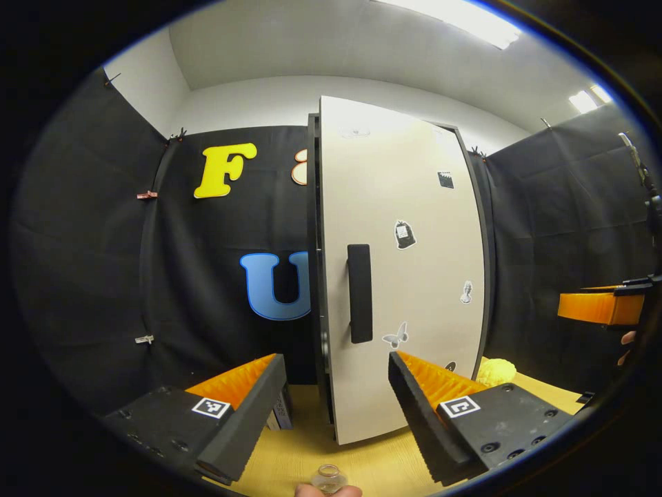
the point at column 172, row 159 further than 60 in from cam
No.
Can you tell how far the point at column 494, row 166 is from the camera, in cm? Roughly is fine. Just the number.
90
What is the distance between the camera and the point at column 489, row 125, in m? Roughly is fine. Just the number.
1.13
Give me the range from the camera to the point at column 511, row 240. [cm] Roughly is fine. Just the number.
77
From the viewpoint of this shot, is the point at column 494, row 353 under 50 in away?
Yes.
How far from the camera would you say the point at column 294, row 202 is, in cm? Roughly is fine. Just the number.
89
